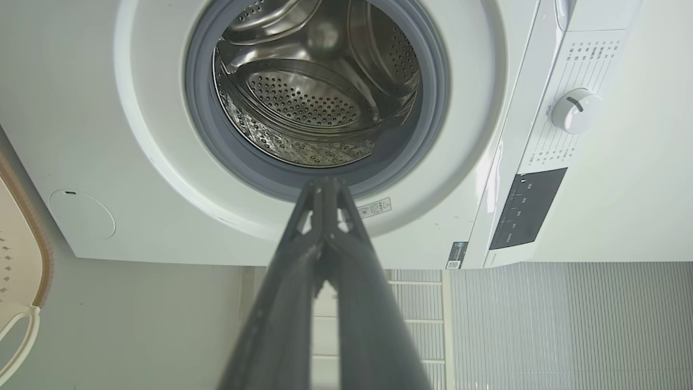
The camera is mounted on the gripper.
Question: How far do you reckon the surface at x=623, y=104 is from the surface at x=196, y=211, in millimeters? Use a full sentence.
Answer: A straight line from the surface at x=623, y=104 to the surface at x=196, y=211 would be 650 mm long.

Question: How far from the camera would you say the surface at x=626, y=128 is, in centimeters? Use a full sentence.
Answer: The surface at x=626, y=128 lies at roughly 51.1 cm from the camera.

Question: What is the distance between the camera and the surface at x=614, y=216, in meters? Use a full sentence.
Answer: Along the camera's viewing axis, the surface at x=614, y=216 is 0.629 m out.

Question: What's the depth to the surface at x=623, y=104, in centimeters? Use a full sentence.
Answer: The distance from the camera to the surface at x=623, y=104 is 48.4 cm.

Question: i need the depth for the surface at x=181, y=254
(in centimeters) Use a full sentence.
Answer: Relative to the camera, the surface at x=181, y=254 sits at a depth of 60.7 cm.

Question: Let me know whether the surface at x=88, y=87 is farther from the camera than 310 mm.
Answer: Yes.

